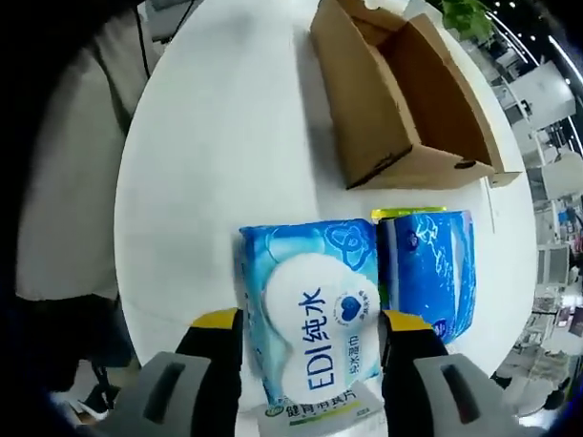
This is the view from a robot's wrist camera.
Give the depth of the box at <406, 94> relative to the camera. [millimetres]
228 mm
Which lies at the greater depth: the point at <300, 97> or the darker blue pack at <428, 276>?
the point at <300, 97>
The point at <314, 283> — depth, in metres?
0.108 m
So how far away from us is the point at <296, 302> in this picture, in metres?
0.105 m
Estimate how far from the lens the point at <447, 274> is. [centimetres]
12.8 cm
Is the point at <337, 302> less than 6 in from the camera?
yes
